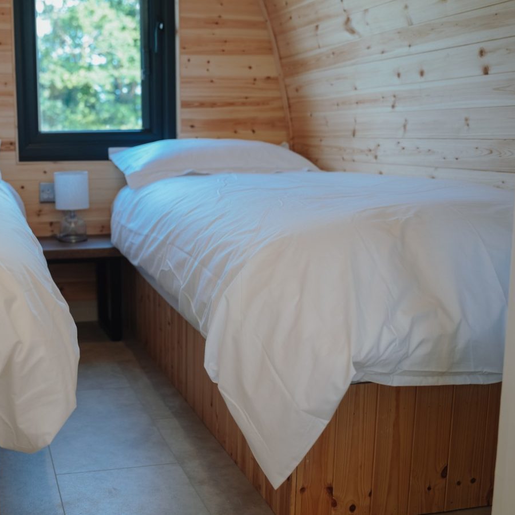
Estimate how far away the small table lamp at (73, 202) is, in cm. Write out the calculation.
Edges: (71, 170), (72, 243)
True span ≈ 32.2 cm
Span in the image = √((72 − 71)² + (243 − 170)²) = 73 px
Focal length ≈ 760 px
Distance from the camera = focal length × true span ÷ span in the image = 760 × 32.2 ÷ 73 = 335.2 cm
